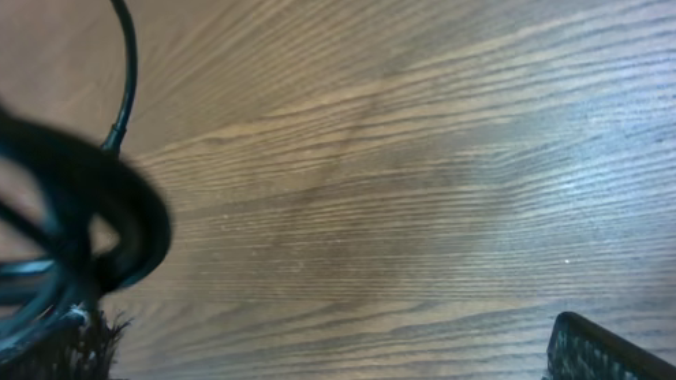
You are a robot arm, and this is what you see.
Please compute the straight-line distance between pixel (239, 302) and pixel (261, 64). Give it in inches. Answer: roughly 8.5 in
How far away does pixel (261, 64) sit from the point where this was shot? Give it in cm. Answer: roughly 39.6 cm
